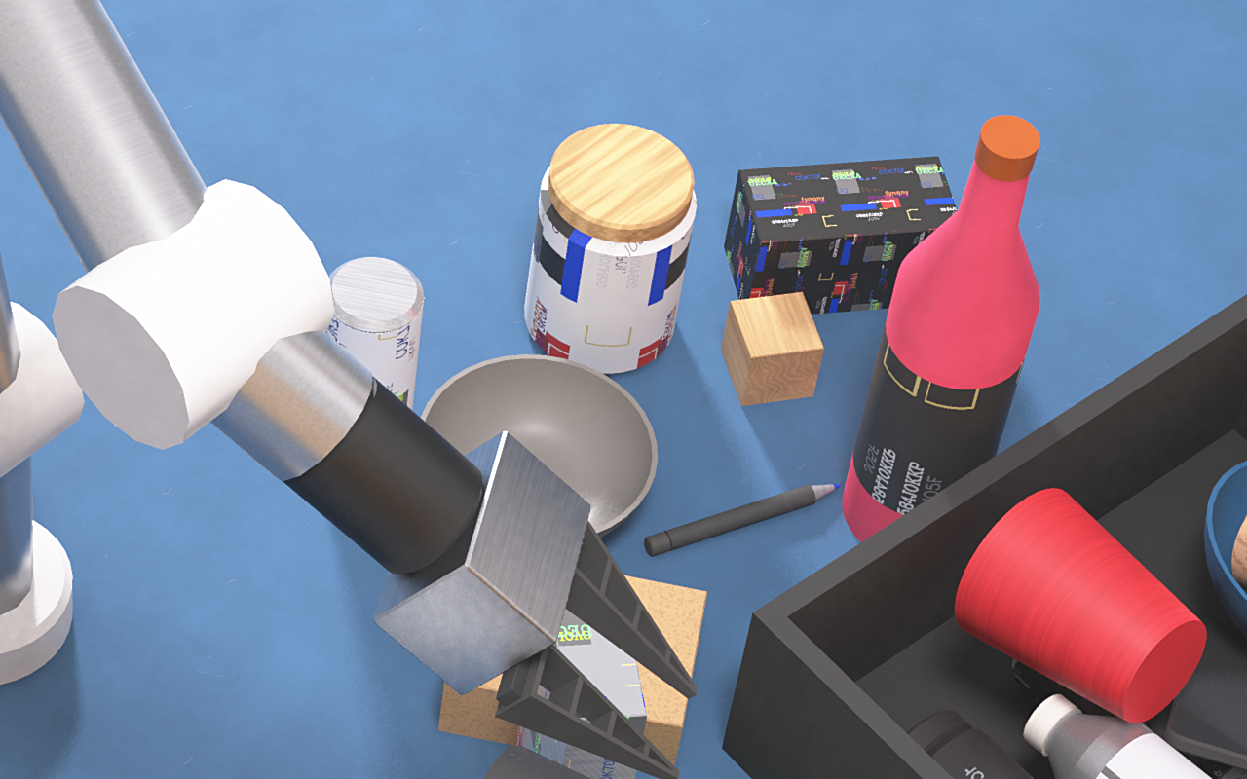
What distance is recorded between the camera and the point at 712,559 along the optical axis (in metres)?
2.056

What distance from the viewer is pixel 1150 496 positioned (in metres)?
2.116

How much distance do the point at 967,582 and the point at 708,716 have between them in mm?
170

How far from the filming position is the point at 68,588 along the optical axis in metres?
1.955

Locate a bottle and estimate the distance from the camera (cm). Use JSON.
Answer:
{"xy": [950, 342], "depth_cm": 193.0}

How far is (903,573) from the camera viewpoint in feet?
6.408

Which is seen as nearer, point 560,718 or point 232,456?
point 560,718

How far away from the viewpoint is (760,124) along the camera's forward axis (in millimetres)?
2277

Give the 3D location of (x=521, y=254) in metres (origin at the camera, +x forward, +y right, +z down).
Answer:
(2.186, -0.060, -0.079)

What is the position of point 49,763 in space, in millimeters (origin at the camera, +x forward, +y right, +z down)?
(1922, -295, 192)

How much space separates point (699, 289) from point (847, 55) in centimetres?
22.6

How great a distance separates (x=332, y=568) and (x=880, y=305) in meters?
0.377

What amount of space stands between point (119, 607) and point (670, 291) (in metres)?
0.357

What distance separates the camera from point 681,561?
2.053m

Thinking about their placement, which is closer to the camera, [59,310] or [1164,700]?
[59,310]

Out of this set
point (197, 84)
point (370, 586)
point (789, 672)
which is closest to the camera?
point (789, 672)

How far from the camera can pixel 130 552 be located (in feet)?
6.610

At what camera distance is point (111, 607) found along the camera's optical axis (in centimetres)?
199.0

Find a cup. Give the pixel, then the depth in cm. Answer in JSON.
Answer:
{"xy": [1078, 609], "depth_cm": 187.8}
